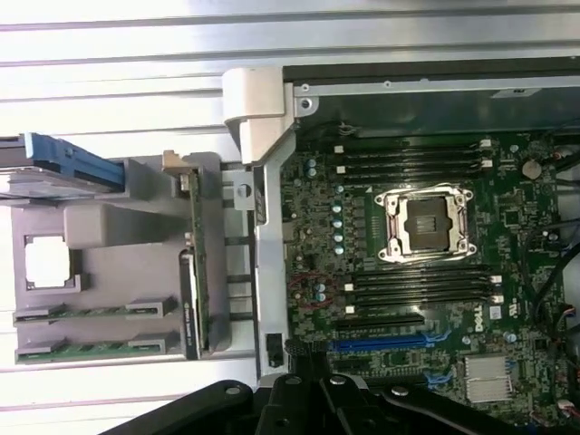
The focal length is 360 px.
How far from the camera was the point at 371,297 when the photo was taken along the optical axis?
0.36 metres

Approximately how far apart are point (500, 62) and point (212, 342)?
31.2 centimetres

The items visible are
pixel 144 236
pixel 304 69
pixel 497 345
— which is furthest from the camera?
pixel 497 345

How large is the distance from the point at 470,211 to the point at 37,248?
43.9cm

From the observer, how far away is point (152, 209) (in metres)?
0.37

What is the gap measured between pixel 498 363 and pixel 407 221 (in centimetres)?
17.0

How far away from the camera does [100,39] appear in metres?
0.38

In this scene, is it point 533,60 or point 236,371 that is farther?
point 236,371

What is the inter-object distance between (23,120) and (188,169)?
0.798 ft

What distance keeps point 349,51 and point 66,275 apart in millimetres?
375

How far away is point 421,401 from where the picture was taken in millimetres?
96

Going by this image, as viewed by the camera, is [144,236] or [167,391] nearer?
[144,236]

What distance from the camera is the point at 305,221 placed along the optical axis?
360mm

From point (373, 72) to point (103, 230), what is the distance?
0.20 metres

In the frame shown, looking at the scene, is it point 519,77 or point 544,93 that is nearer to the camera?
point 519,77

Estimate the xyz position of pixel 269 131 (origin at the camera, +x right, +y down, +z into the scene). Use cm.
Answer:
(-1.2, -5.4, 21.4)

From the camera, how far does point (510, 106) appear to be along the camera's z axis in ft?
0.94

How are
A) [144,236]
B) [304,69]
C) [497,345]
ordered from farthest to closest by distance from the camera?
[497,345]
[144,236]
[304,69]

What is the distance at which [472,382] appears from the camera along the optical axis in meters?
0.36

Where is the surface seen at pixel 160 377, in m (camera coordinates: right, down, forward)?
(-0.135, 0.164, 0.372)

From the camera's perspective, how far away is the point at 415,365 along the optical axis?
0.36m

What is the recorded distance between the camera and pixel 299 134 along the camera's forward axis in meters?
0.32

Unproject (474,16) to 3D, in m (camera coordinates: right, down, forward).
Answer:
(0.205, -0.227, 0.391)
